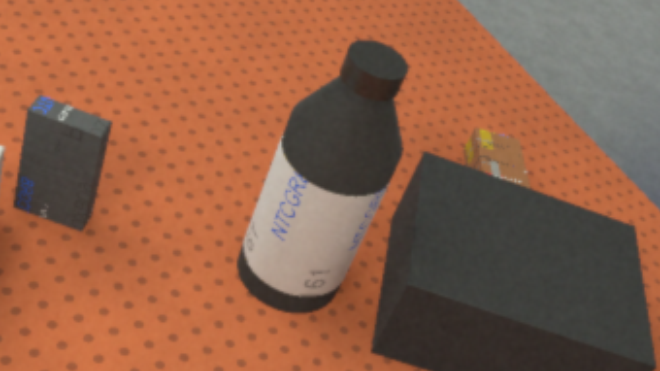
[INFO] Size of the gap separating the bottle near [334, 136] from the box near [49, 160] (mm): 81
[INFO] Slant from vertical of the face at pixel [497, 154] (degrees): 90
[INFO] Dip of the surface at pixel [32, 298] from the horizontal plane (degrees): 0
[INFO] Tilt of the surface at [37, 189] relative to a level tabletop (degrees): 90
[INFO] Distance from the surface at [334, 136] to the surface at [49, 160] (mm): 148
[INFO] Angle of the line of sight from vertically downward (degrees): 50
